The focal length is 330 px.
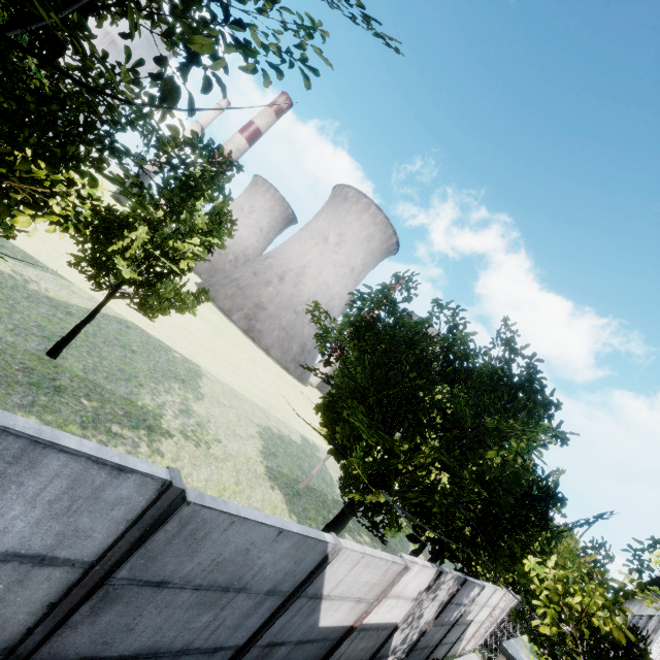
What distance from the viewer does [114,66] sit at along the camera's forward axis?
5098 millimetres

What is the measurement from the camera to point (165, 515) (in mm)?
2945

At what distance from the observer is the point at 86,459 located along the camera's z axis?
8.06 feet

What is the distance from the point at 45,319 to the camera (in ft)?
38.9

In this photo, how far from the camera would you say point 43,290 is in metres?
13.6

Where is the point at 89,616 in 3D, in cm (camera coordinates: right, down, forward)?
(-213, 253, 292)

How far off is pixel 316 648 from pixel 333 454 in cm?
479

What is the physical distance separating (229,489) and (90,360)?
6.85 metres

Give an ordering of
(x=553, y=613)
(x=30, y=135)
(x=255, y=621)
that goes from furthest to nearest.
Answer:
(x=553, y=613), (x=255, y=621), (x=30, y=135)

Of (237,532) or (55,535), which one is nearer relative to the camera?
(55,535)

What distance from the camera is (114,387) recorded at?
11.7 meters

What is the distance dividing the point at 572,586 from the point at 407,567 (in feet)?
9.44

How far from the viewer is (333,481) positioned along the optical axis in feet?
82.4

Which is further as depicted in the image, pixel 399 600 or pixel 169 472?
pixel 399 600

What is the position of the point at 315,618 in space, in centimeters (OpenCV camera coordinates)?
(-25, 474, 543)

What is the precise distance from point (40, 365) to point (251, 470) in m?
8.93

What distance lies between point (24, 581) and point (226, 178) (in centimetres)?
704

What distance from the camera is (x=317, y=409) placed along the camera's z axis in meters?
11.2

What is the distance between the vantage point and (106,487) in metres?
2.63

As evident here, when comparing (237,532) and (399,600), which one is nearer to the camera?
(237,532)

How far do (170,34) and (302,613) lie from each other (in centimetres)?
777

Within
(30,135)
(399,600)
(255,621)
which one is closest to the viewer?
(30,135)

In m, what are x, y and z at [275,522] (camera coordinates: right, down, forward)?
(-0.63, 2.24, 3.84)
